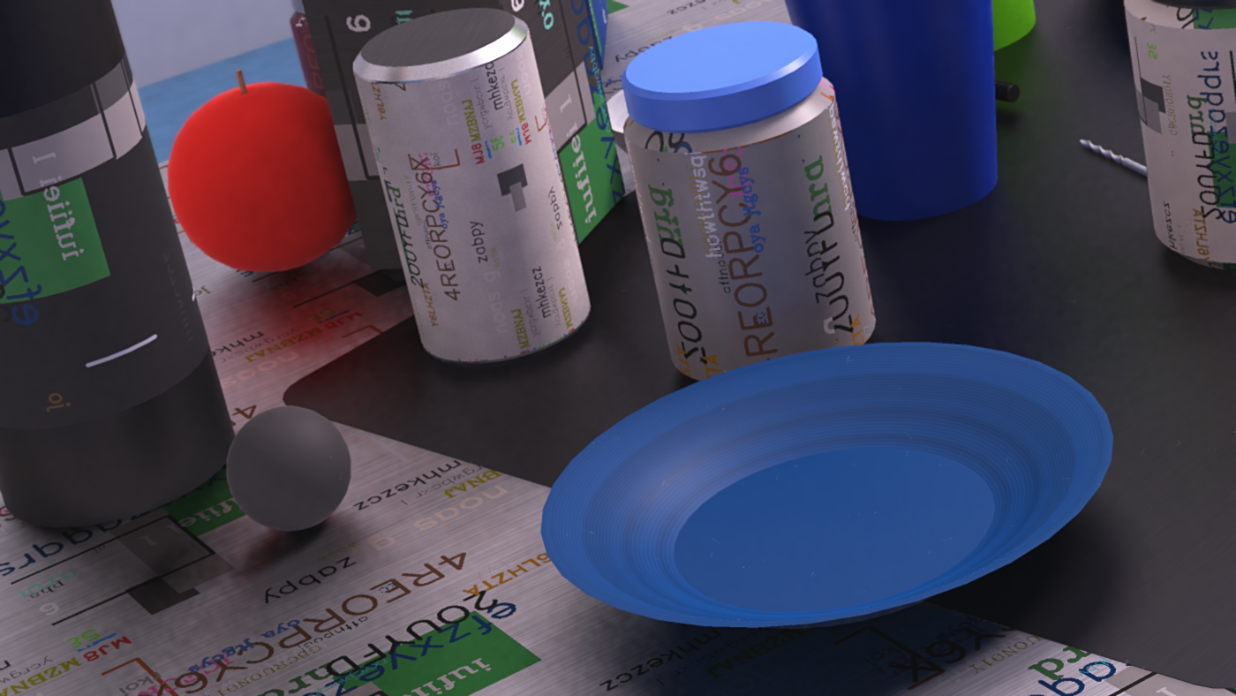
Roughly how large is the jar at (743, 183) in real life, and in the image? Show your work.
Physical span ≈ 11.9 cm
Edges: (710, 27), (780, 356)
Apparent span = √((780 - 710)² + (356 - 27)²) = 336 px
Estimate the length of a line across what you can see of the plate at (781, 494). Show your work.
Physical span ≈ 18.0 cm
Edges: (542, 536), (1113, 438)
Apparent span = √((1113 - 542)² + (536 - 438)²) = 579 px
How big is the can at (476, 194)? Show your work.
Physical span ≈ 13.4 cm
Edges: (432, 14), (518, 362)
Apparent span = √((518 - 432)² + (362 - 14)²) = 358 px
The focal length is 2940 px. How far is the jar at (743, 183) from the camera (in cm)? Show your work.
Distance from the camera = focal length · physical span / apparent span = 2940 · 11.9 / 336 = 104.1 cm
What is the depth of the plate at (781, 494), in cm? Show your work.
Distance from the camera = focal length · physical span / apparent span = 2940 · 18.0 / 579 = 91.4 cm
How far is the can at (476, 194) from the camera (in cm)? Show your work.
Distance from the camera = focal length · physical span / apparent span = 2940 · 13.4 / 358 = 110.0 cm
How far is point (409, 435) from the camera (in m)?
1.066
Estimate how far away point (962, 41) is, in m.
1.119
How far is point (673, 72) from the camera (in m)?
1.014
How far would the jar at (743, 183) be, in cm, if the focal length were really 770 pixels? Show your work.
Distance from the camera = focal length · physical span / apparent span = 770 · 11.9 / 336 = 27.3 cm
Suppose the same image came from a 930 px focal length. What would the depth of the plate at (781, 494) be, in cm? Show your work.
Distance from the camera = focal length · physical span / apparent span = 930 · 18.0 / 579 = 28.9 cm
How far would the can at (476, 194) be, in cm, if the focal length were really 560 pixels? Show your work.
Distance from the camera = focal length · physical span / apparent span = 560 · 13.4 / 358 = 21.0 cm
